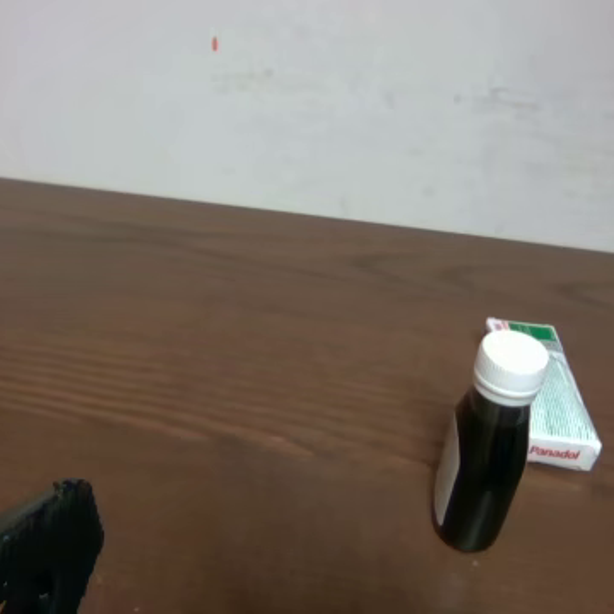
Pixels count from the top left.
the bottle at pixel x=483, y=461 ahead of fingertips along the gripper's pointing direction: 0.121 metres
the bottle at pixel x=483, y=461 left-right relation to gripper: right
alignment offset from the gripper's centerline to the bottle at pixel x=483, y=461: right 0.060 metres, down 0.098 metres
